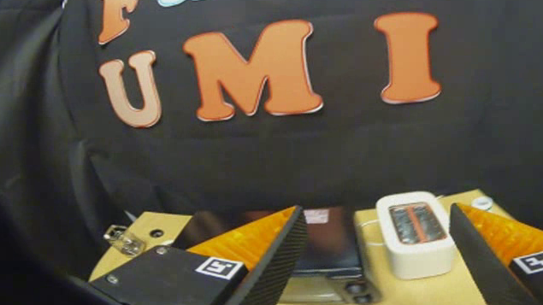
Distance from camera to point x=482, y=51 minus distance to point x=516, y=287: what is it?
[A] 88.0 centimeters
[B] 45.3 centimeters
Answer:
B
Is distance camera to point x=177, y=193 smaller than 40 centimeters?
[A] Yes
[B] No
Answer:
B
Does point x=333, y=120 lie beyond 50 centimeters of the camera?
[A] Yes
[B] No
Answer:
A
